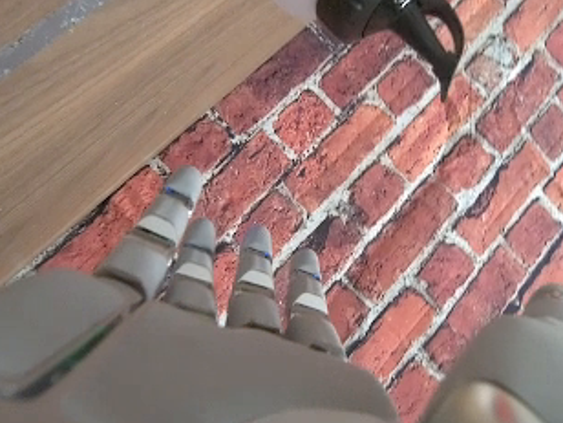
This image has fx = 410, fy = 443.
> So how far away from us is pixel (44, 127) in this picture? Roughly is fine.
34 cm
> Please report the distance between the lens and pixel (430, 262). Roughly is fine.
54 cm
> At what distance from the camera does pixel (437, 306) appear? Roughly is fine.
53 cm
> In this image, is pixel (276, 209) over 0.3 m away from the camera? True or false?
true
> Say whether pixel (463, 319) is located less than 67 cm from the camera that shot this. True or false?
true
